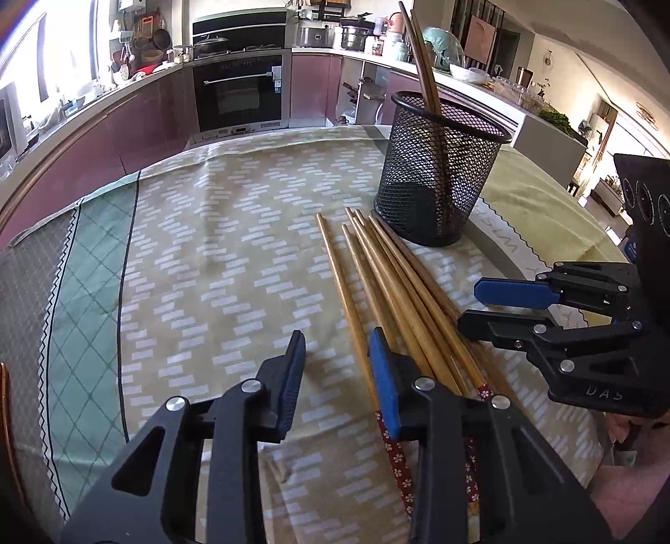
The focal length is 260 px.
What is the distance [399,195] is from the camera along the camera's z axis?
177 millimetres

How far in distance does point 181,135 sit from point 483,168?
2176 millimetres

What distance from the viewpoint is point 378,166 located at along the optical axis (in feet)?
0.849

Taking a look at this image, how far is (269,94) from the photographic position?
1.810 metres

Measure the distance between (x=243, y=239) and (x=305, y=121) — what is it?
7.919 feet

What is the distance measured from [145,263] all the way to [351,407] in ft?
0.553

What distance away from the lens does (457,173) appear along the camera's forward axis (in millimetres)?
143

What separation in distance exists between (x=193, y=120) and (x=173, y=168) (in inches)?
86.61

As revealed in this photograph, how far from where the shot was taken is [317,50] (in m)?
1.585

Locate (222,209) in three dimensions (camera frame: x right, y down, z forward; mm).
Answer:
(-93, -50, 192)

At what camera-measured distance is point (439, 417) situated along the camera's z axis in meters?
0.061

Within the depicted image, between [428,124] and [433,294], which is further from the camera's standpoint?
[433,294]

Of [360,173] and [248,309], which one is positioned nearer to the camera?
[248,309]

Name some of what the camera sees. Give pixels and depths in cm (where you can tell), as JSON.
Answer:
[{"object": "patterned yellow-green tablecloth", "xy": [210, 251], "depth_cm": 16.3}, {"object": "black wire-mesh cylindrical holder", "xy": [440, 168]}]

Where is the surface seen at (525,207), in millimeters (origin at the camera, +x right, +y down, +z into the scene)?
(238, -80, 255)

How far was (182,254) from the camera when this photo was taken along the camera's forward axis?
0.521 feet

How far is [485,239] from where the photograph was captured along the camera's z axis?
0.202 metres

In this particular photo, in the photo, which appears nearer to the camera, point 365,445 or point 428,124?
point 365,445
